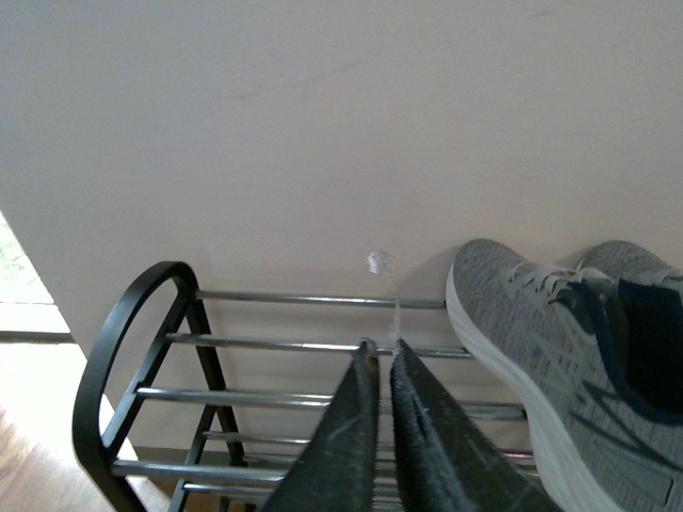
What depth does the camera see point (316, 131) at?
Its depth is about 35.5 cm.
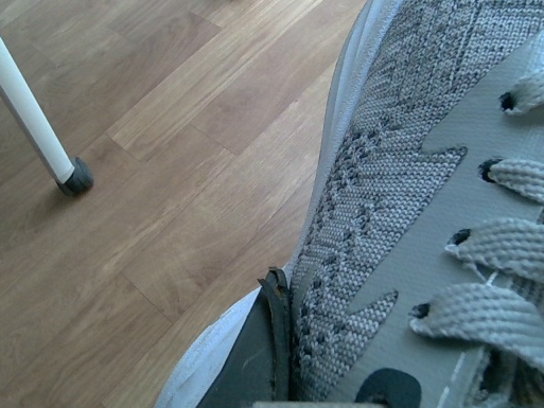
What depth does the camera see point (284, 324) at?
Its depth is about 7.8 cm.
